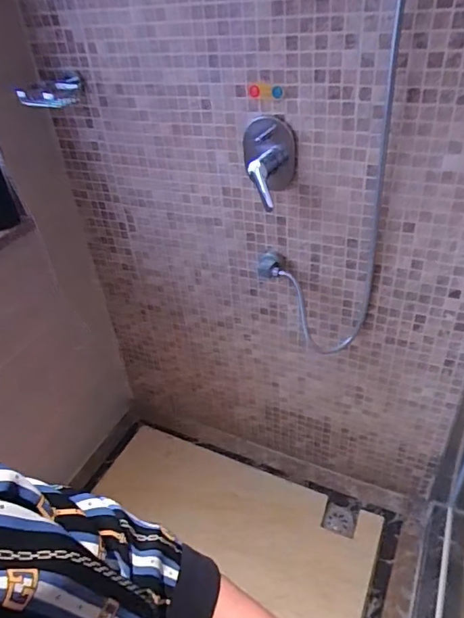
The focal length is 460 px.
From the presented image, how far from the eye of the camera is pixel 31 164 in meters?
0.994

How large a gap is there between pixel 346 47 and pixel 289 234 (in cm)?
40.2

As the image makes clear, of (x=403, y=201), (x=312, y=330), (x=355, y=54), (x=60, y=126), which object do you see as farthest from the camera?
(x=312, y=330)

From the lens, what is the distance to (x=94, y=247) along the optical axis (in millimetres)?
1291

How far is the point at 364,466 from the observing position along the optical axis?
1.418 metres

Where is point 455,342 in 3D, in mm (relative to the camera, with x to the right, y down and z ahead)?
(507, 76, 1039)

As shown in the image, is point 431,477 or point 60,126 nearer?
point 60,126

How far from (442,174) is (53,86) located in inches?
31.72

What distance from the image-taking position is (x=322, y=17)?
0.775 m

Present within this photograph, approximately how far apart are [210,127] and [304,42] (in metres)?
0.251

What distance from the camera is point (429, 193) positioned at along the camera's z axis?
88.6cm

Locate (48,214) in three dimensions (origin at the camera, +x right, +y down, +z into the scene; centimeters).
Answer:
(-43.0, -22.1, 107.3)

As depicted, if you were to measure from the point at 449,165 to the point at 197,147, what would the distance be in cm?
51.1

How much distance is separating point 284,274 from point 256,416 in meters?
0.612

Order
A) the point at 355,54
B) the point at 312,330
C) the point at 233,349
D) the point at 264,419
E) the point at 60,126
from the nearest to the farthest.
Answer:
the point at 355,54 < the point at 60,126 < the point at 312,330 < the point at 233,349 < the point at 264,419

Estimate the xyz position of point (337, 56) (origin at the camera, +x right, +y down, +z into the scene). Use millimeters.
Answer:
(186, -443, 804)

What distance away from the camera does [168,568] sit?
366 millimetres

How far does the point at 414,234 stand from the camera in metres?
0.946

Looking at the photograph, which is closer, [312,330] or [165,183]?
[165,183]

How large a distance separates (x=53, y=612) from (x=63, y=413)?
45.60 inches

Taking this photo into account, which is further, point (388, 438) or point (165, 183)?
point (388, 438)

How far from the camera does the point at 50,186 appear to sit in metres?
1.037

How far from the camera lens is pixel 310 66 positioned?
833 millimetres
